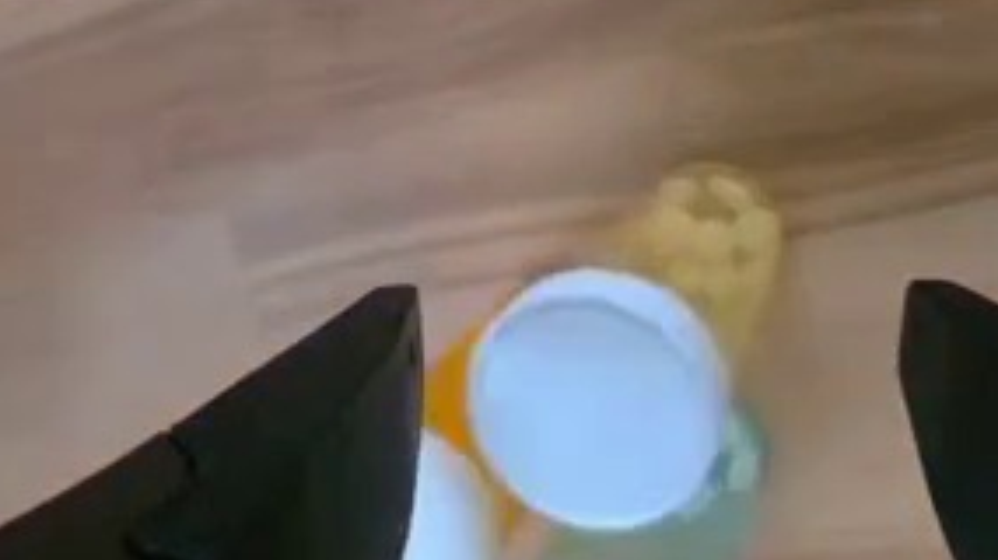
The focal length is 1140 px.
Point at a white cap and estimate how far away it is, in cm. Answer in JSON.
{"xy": [600, 376], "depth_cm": 11.4}
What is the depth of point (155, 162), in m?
0.20
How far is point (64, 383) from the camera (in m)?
0.22
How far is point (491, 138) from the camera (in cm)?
17.9
